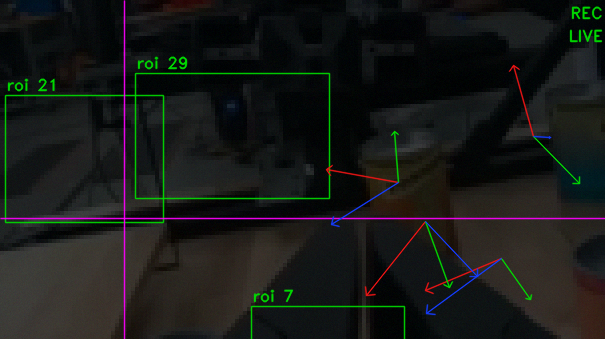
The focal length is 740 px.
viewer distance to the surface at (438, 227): 61.0 centimeters.
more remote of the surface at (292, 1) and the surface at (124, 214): The surface at (124, 214).
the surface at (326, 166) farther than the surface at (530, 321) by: 69.7 centimeters.
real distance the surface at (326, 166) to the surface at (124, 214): 24.3 centimeters.
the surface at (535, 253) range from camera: 59.6 centimeters.
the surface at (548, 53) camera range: 73.4 centimeters.
